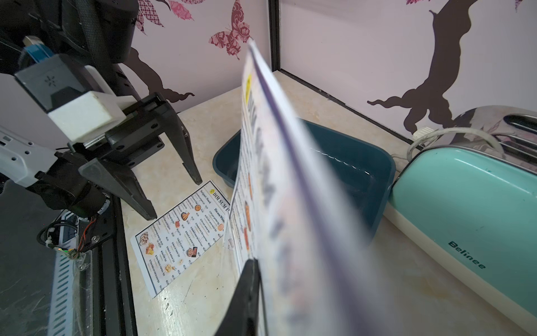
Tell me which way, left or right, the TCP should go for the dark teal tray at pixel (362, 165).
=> Right, I think.
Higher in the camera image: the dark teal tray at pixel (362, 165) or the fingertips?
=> In the camera image, the dark teal tray at pixel (362, 165) appears higher than the fingertips.
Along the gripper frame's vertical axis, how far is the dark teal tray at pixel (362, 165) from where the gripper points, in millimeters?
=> Shift 123 mm down.
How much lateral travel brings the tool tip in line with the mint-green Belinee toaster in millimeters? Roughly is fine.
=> Looks like 277 mm to the right.
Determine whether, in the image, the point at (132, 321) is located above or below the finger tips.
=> The point at (132, 321) appears below the finger tips in the image.
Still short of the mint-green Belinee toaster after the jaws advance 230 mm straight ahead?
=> No.
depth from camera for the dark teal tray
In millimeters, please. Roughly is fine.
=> About 459 mm from the camera.
